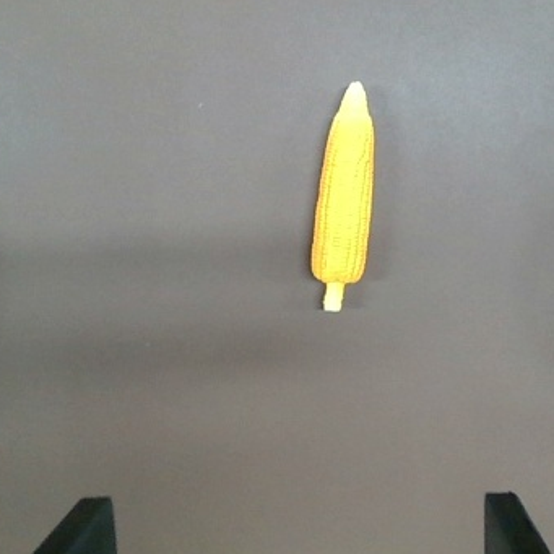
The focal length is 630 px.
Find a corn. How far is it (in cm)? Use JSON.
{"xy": [345, 190], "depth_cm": 56.1}
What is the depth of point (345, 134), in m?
0.56
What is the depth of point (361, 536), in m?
0.67
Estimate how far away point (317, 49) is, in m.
0.57
